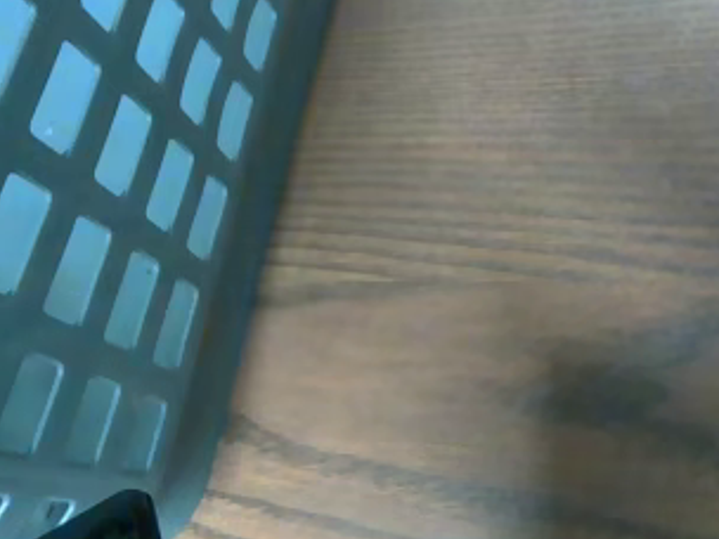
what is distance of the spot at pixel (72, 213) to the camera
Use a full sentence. The camera sees the spot at pixel (72, 213) at a depth of 189mm.
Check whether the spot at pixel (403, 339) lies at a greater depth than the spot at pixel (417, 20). Nope
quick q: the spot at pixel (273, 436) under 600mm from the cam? Yep
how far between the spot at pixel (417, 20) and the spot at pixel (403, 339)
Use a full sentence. A straight line from the spot at pixel (417, 20) to the spot at pixel (403, 339) would be 134mm long.
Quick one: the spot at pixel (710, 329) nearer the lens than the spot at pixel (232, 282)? Yep
